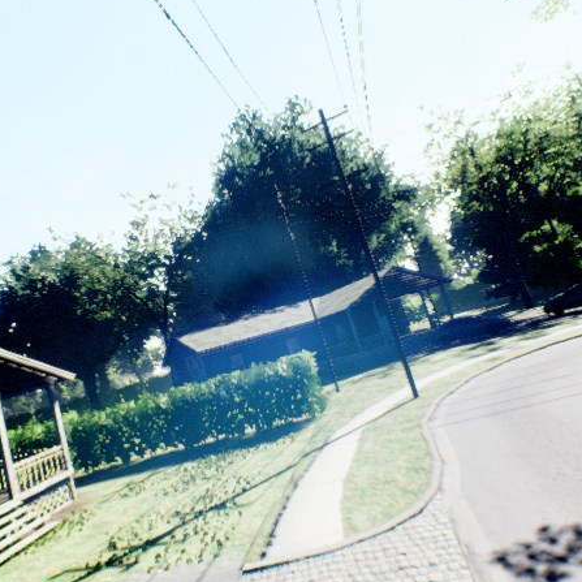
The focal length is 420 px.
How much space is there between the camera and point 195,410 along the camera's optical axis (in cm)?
1773

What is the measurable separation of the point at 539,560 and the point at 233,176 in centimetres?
5643

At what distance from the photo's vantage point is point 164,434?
18.1 meters

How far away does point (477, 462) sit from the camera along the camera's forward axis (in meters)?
8.79

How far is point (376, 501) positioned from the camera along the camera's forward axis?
7888 mm

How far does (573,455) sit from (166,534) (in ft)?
27.4

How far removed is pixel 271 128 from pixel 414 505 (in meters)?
47.0

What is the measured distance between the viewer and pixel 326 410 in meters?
18.1

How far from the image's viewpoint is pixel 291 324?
33.1 meters

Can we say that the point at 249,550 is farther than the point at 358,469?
No

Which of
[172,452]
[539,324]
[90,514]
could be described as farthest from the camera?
[539,324]

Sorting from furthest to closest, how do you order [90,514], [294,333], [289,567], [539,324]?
[294,333], [539,324], [90,514], [289,567]

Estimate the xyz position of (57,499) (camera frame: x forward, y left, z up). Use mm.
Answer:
(14769, 8784, -7829)

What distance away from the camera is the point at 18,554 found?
406 inches

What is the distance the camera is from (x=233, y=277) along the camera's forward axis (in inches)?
1834

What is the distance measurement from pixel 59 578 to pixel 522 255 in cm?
5939

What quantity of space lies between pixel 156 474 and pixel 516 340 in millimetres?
19054

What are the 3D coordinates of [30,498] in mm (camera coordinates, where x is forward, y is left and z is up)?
(12842, 8588, -6813)

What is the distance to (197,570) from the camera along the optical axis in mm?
7147

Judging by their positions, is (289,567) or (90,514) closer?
(289,567)

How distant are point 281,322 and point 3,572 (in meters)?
25.9

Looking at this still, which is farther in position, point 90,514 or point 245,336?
point 245,336

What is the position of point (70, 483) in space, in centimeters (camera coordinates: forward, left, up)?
(1460, 817, -713)
